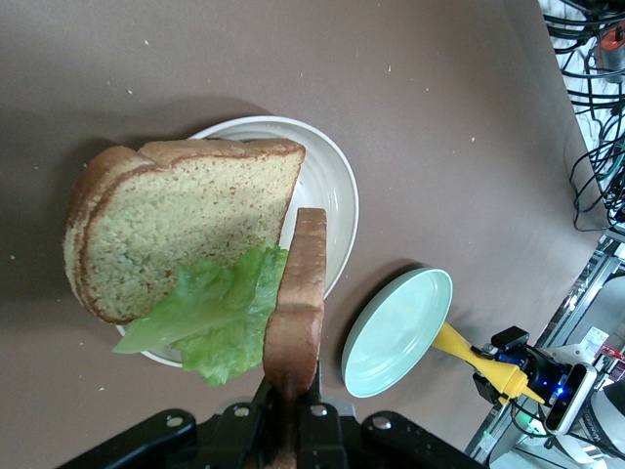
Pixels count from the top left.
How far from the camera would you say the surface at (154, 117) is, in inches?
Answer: ~8.4 inches
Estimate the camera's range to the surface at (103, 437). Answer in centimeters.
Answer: ~29.1 centimeters
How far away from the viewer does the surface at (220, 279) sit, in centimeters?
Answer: ~22.7 centimeters
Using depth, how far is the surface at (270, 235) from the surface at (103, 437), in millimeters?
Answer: ~205 millimeters
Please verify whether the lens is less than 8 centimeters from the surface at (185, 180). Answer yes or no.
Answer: No
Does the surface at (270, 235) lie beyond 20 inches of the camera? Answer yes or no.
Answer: No
